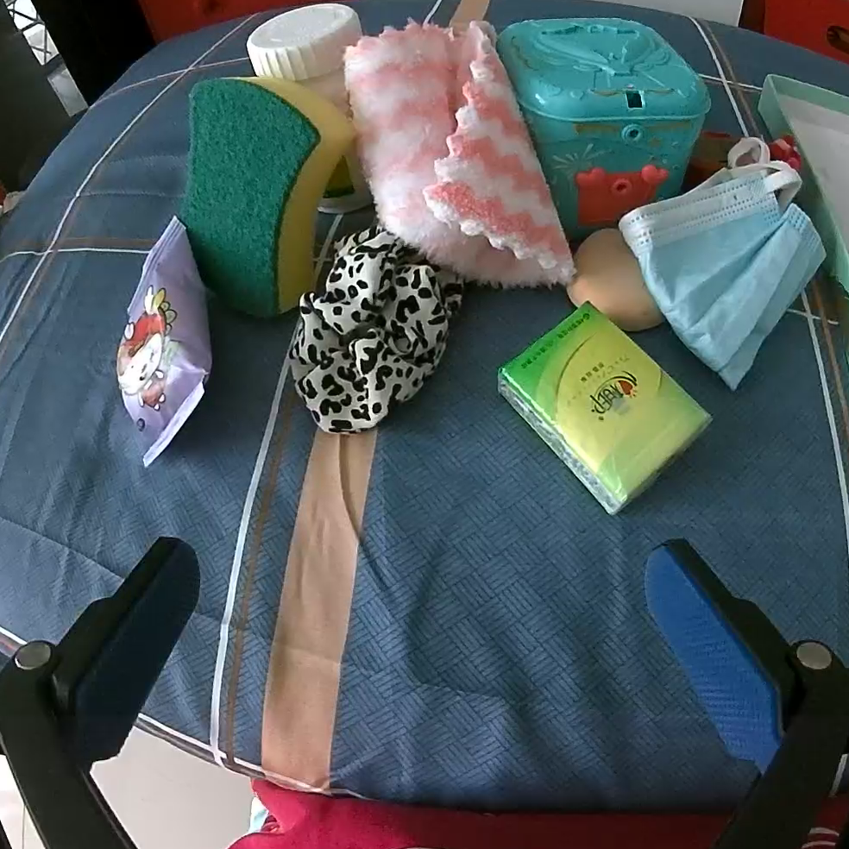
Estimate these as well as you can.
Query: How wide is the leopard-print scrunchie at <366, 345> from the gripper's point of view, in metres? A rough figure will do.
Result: 0.06 metres
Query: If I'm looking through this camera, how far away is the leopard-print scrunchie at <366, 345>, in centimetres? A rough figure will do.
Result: 19 centimetres
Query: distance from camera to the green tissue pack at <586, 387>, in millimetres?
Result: 176 millimetres
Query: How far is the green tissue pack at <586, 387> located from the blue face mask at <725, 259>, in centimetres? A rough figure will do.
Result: 8 centimetres
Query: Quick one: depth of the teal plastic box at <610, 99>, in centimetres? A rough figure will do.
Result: 17 centimetres
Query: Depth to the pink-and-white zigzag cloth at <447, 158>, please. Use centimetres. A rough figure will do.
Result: 17 centimetres
